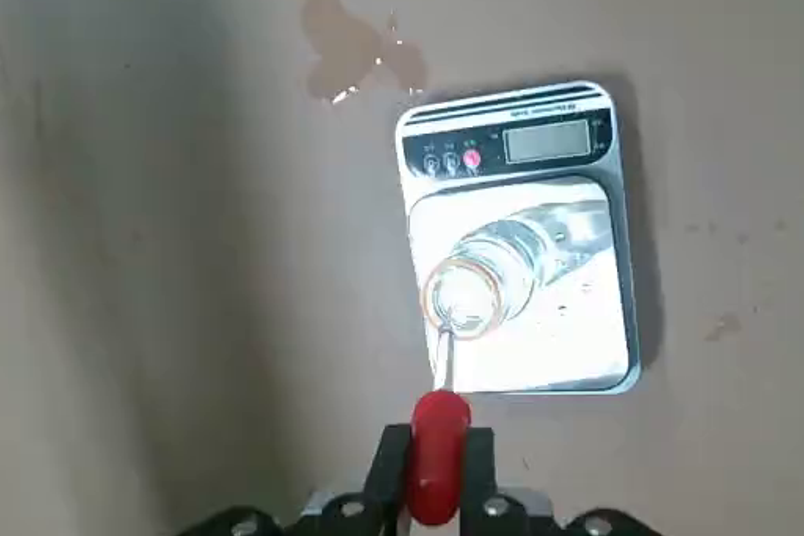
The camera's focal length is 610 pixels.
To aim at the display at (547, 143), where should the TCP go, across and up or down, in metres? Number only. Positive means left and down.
[-0.053, -0.090]
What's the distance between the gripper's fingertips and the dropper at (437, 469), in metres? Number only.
0.021
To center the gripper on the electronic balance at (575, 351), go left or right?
right
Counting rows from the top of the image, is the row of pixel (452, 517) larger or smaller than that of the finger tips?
larger
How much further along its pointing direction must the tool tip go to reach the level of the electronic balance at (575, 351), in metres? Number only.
0.238
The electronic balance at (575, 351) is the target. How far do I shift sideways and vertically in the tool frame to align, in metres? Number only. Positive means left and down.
[-0.073, 0.043]
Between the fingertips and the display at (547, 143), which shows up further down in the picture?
the fingertips
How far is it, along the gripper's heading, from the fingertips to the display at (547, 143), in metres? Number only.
0.242
